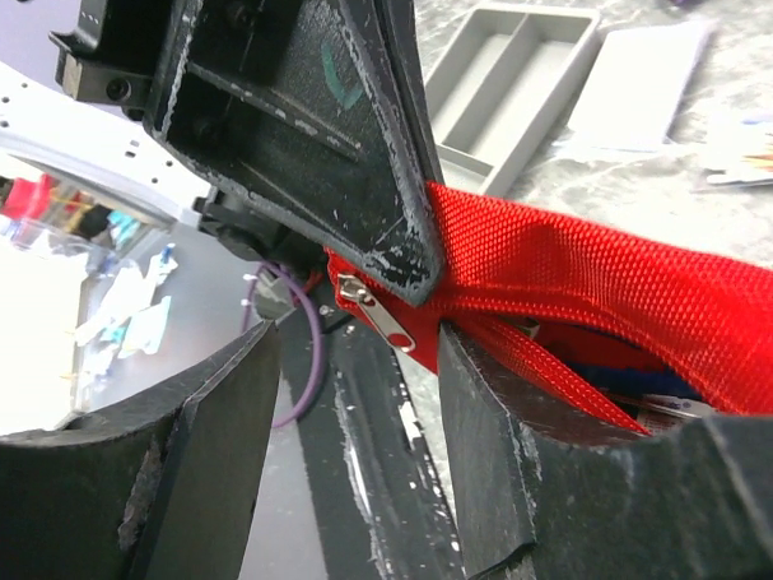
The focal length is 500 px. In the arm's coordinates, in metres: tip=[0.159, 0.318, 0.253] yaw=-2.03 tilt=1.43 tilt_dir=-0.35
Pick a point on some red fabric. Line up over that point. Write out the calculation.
Red fabric: at (694, 309)
Where the gripper would land: (598, 451)
Gap right in the image ~ 0.084 m
Gap up in the image ~ -0.022 m, ignoring height (the point only appears above the landing spot because of the viewpoint)
Image right, in the arm's axes = (cos(yaw), sin(yaw)) = (cos(-2.03), sin(-2.03)) = (-0.443, -0.896)
Image up, in the arm's axes = (-sin(yaw), cos(yaw)) = (0.896, -0.443)
Move = gap right * image right + gap up * image up = 0.084 * (-0.443, -0.896) + (-0.022) * (0.896, -0.443) = (-0.057, -0.066) m
Goal = tip + move = (0.159, 0.318) + (-0.057, -0.066) = (0.102, 0.252) m
Length of the move = sqrt((-0.057)**2 + (-0.066)**2) = 0.087 m
Already lined up (within 0.02 m)? 0.087 >= 0.02, so no
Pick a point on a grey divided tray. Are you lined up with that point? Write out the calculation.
Grey divided tray: at (513, 64)
Where the gripper would land: (598, 451)
Gap right in the image ~ 0.003 m
Gap up in the image ~ 0.333 m
Image right, in the arm's axes = (cos(yaw), sin(yaw)) = (cos(-2.03), sin(-2.03)) = (-0.443, -0.896)
Image up, in the arm's axes = (-sin(yaw), cos(yaw)) = (0.896, -0.443)
Move = gap right * image right + gap up * image up = 0.003 * (-0.443, -0.896) + 0.333 * (0.896, -0.443) = (0.297, -0.150) m
Goal = tip + move = (0.159, 0.318) + (0.297, -0.150) = (0.456, 0.168) m
Length of the move = sqrt(0.297**2 + (-0.150)**2) = 0.333 m
Lined up (within 0.02 m)? 0.333 >= 0.02, so no
